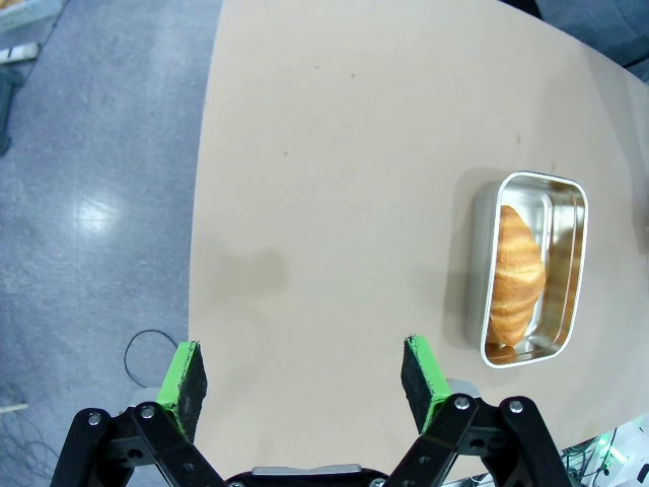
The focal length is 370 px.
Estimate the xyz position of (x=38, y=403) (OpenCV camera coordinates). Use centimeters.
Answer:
(-122.4, 66.7, 118.8)

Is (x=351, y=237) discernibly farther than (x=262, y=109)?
Yes

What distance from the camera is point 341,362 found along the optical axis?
35.3 cm

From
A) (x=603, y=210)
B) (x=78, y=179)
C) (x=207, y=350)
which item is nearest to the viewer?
(x=207, y=350)

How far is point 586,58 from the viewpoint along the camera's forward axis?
1.133 ft

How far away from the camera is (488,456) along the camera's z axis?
9.0cm

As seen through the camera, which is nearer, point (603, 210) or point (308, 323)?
point (308, 323)

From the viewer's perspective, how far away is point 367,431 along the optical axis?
14.56 inches

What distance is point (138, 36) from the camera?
3.447ft

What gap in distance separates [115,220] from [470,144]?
3.822 feet

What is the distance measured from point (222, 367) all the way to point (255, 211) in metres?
0.153

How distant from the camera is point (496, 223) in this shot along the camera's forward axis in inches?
11.82

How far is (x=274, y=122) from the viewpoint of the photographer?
0.311 m

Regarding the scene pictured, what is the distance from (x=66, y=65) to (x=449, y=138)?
1398 millimetres

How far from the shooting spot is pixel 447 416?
8.9 cm

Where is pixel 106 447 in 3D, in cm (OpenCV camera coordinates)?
(-5.8, 5.5, 8.0)

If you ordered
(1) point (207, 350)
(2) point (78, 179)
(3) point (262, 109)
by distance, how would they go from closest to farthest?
(3) point (262, 109) < (1) point (207, 350) < (2) point (78, 179)

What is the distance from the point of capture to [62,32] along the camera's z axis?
99.8 cm

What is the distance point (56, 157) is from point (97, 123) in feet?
0.687

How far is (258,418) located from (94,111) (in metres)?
1.220

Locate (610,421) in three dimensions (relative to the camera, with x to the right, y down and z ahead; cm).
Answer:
(51.9, 30.0, 44.7)

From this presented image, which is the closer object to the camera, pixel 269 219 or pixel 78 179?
pixel 269 219

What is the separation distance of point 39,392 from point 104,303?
1.971 ft
